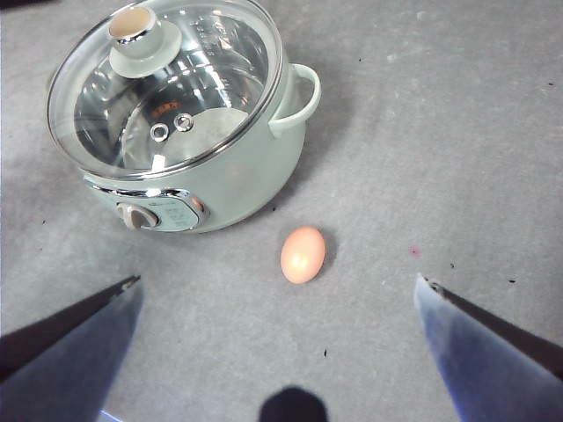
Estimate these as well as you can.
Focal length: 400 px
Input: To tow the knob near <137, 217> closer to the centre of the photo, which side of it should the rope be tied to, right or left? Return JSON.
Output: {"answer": "right"}
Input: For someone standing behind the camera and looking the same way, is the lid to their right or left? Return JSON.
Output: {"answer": "left"}
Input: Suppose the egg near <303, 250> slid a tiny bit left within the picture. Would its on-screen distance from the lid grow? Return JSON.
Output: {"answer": "no"}
